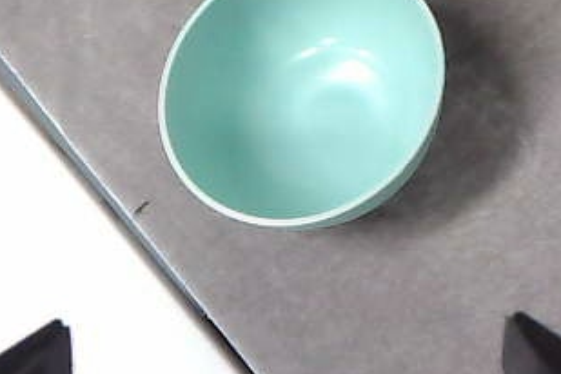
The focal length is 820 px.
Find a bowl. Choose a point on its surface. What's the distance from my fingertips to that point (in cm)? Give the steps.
Where the fingertips would meet: pixel (293, 342), depth ≈ 12.3 cm
Bowl: pixel (304, 89), depth ≈ 37.9 cm
Forward = object depth − fingertip depth = 37.9 − 12.3 = 25.6 cm
Right of the fingertips ≈ 0.7 cm
Down from the fingertips ≈ -5.6 cm
Total distance = √(forward² + right² + down²) = √(25.6² + 0.7² + (-5.6)²) = 26.2 cm
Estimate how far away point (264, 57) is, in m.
0.375
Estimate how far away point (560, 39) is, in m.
0.355
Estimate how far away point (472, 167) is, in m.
0.349
